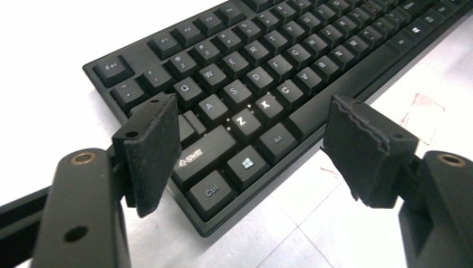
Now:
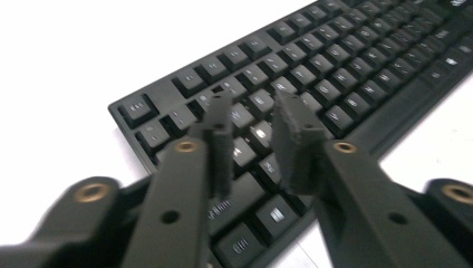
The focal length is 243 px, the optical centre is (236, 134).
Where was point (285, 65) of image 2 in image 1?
[258, 30]
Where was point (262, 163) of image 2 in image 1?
[235, 118]
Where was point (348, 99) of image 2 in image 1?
[319, 62]
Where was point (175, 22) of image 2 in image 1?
out of view
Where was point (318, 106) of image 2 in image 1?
[289, 68]
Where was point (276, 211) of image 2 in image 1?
[246, 159]
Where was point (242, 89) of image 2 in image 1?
[216, 51]
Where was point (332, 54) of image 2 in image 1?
[304, 21]
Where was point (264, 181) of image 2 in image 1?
[237, 134]
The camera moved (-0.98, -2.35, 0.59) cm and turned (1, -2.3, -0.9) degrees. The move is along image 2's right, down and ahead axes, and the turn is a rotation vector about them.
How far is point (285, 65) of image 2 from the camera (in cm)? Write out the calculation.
In image 1: (258, 30)
Lens distortion: small
With the camera's turn undone = (258, 30) rotated by (-1, 2.3, 0.9) degrees = (269, 35)
Disparity in y = 35 - 65 = -30 px
Pixels from centre = 35 - 134 = -99 px
Depth = (focal length · move down - pixels from centre · move ahead) / disparity = (243 · (-2.35) - (-99) · 0.59) / (-30) = (-571.05 - (-58.41)) / (-30) = -512.64 / (-30) = 17.1 cm
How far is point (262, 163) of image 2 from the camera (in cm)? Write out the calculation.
In image 1: (235, 118)
Lens distortion: small
With the camera's turn undone = (235, 118) rotated by (-1, 2.3, 0.9) degrees = (245, 122)
Disparity in y = 122 - 163 = -41 px
Pixels from centre = 122 - 134 = -12 px
Depth = (focal length · move down - pixels from centre · move ahead) / disparity = (243 · (-2.35) - (-12) · 0.59) / (-41) = (-571.05 - (-7.08)) / (-41) = -563.97 / (-41) = 13.8 cm
